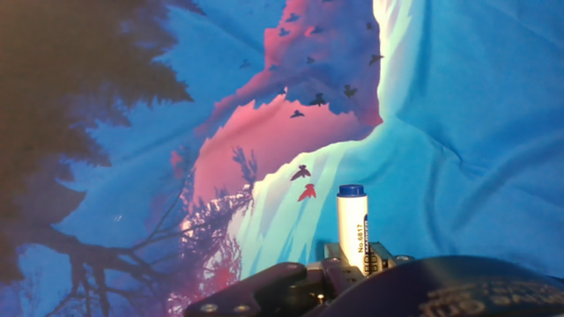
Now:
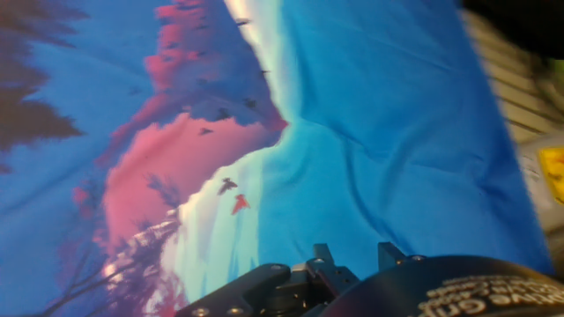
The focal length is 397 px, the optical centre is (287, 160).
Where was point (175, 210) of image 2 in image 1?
[251, 186]
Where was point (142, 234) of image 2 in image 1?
[218, 201]
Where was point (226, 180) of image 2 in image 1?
[301, 167]
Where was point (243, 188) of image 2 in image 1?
[315, 178]
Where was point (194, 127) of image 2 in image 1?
[288, 108]
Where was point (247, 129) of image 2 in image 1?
[338, 118]
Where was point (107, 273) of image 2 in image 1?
[183, 227]
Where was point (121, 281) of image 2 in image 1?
[192, 236]
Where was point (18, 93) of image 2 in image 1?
[148, 54]
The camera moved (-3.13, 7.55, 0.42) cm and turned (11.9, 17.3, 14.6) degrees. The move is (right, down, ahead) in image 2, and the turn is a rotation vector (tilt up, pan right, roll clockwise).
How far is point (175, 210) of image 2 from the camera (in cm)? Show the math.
Match in image 1: (251, 186)
Lens distortion: small
With the camera's turn undone = (251, 186) rotated by (-11.9, -17.3, -14.6) degrees = (140, 302)
Disparity in y = 302 − 210 = 92 px
Pixels from centre = 302 − 160 = 142 px
Depth = (focal length × move down − pixels from centre × move ahead) / disparity = (397 × 7.55 − 142 × 0.42) / 92 = (2997.35 − 59.64) / 92 = 2937.71 / 92 = 31.9 cm
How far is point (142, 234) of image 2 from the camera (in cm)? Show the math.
Match in image 1: (218, 201)
Lens distortion: small
With the camera's turn undone = (218, 201) rotated by (-11.9, -17.3, -14.6) degrees = (104, 332)
Disparity in y = 332 − 234 = 98 px
Pixels from centre = 332 − 160 = 172 px
Depth = (focal length × move down − pixels from centre × move ahead) / disparity = (397 × 7.55 − 172 × 0.42) / 98 = (2997.35 − 72.24) / 98 = 2925.11 / 98 = 29.8 cm
